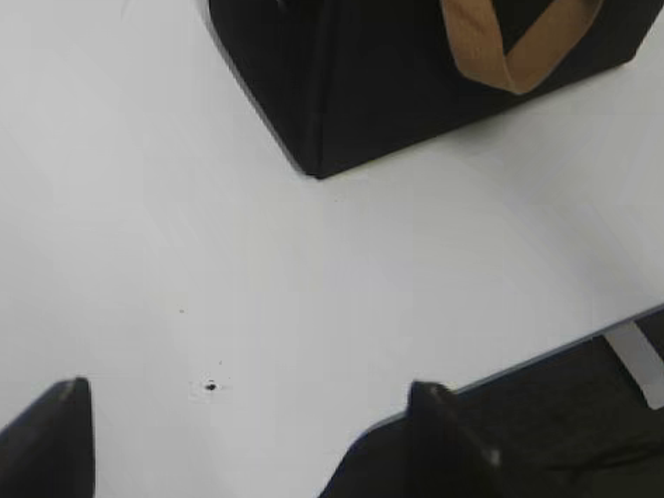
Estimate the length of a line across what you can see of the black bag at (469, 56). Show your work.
Physical size ≈ 27.5 cm
Edges: (228, 56), (633, 56)
Size in the image = 633 - 228 = 405 px
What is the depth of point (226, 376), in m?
0.363
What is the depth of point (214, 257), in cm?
40.1
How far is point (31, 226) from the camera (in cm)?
40.9
